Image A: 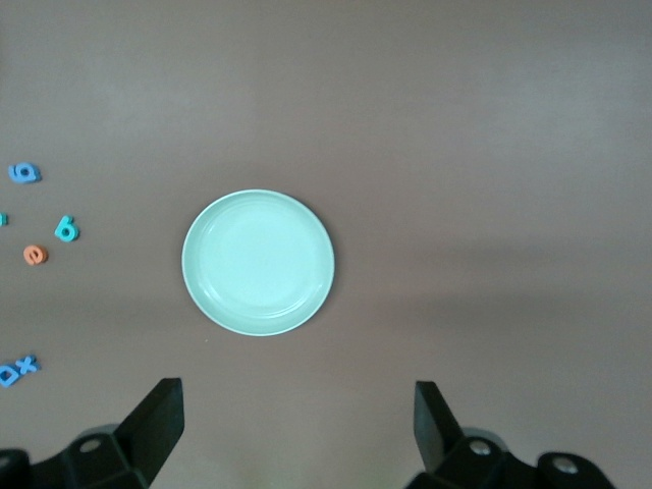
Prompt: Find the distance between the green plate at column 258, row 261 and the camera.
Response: Somewhere near 21.1 in.

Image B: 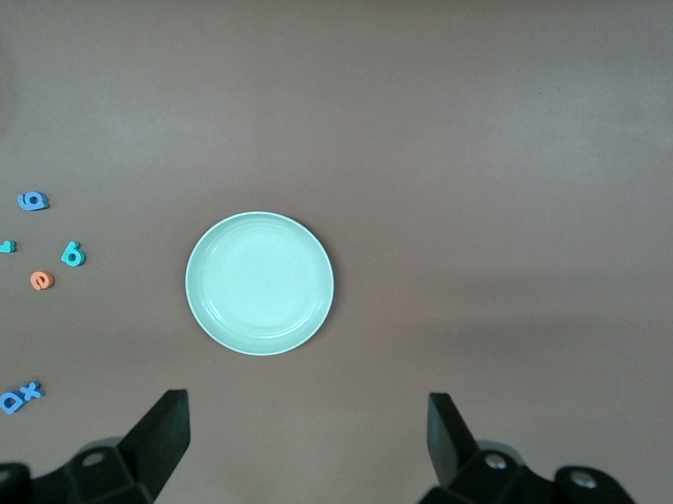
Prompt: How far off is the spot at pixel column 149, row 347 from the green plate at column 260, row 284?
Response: roughly 7.5 in

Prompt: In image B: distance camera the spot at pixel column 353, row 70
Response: I'd say 20.7 in.

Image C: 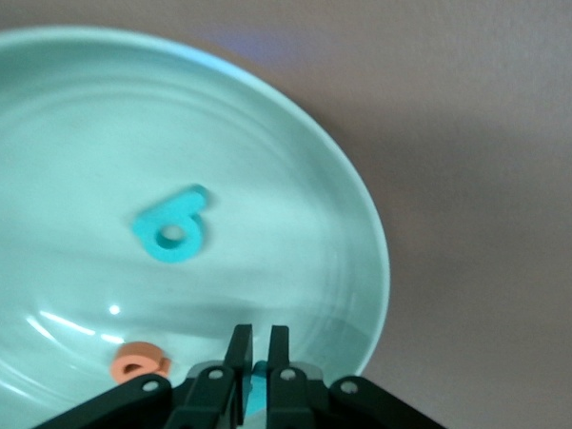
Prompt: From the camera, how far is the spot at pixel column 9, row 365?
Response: It's 6.6 in away.

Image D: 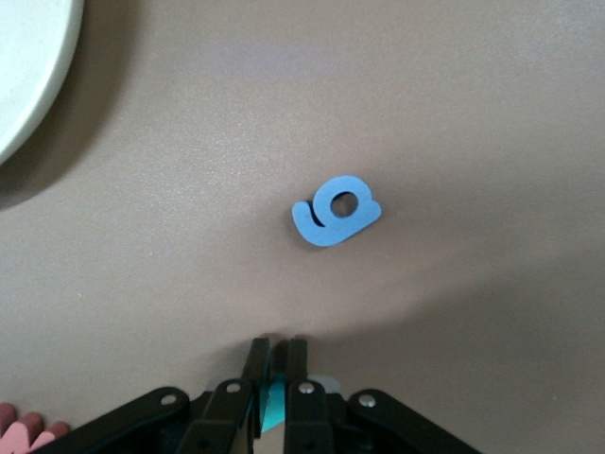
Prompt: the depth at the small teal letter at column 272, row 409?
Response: Looks like 6.0 in.

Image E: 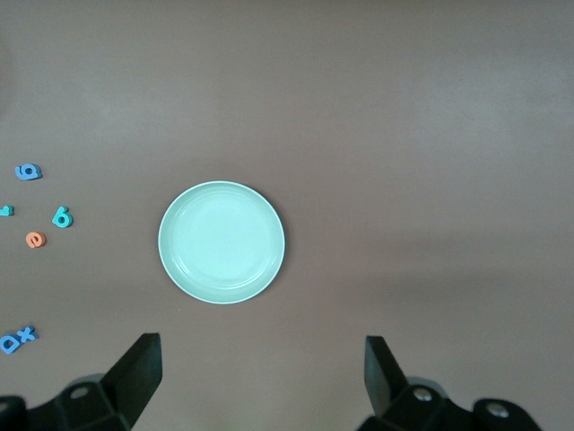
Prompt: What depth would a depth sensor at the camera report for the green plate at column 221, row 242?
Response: About 22.3 in from the camera.

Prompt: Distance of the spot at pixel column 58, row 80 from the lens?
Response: Its depth is about 20.8 in.

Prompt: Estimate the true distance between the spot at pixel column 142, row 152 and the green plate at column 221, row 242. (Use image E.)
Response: approx 7.5 in

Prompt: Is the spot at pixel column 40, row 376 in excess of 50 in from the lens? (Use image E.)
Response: No

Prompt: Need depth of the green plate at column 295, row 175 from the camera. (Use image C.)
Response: Looks like 5.4 in.

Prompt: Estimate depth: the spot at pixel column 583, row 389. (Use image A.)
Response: 23.0 in from the camera.

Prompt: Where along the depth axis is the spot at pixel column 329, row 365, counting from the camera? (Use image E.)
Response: The depth is 23.9 in.

